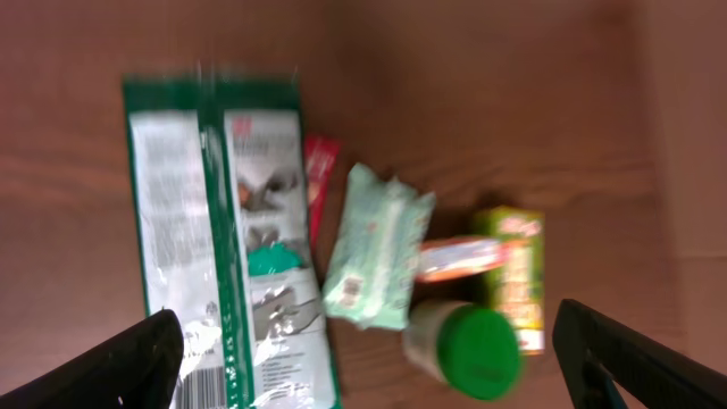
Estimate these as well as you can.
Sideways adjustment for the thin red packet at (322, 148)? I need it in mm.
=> 35 mm to the left
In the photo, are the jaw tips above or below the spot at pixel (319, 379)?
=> above
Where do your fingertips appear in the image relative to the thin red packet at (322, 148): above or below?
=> below
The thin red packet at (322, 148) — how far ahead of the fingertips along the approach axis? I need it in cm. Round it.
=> about 25 cm
